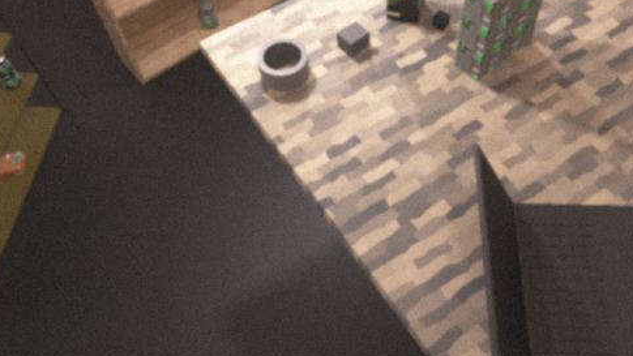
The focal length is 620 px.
### How far would I have to move to get from the block at (353, 39) to pixel (525, 0) in a straight line (cm)? Use a full sentence.
The segment joining the block at (353, 39) and pixel (525, 0) has a length of 33.5 cm.

### Is the laptop at (573, 299) farther from the camera than the block at (353, 39), or is it the other way around? Use a full sentence.
Between the laptop at (573, 299) and the block at (353, 39), the greater distance from the camera belongs to the block.

### Compare the depth of pixel (632, 307) and pixel (565, 128). Which is farther? Use a full sentence.
Given pixel (632, 307) and pixel (565, 128), the farther one from the lens is pixel (565, 128).

### What depth does the camera see pixel (234, 274) at (cm)? Tell me briefly.
Pixel (234, 274) lies at roughly 194.3 cm from the camera.

### Estimate the distance from the camera to pixel (533, 97). Measure in cm. Tell me briefly.
The distance from the camera to pixel (533, 97) is 116.6 cm.

### I'm wondering how far pixel (540, 352) is from the laptop at (573, 299). Measure in cm. Use a full sentence.
As the crow flies, the laptop at (573, 299) to pixel (540, 352) is 10.2 cm.

### From where this photo was taken, how far away is pixel (540, 352) (cm)? Tell me briefly.
Looking through the camera, pixel (540, 352) is about 90.6 cm away.

### Is pixel (364, 44) nearer than 55 cm to the camera or not?
nope

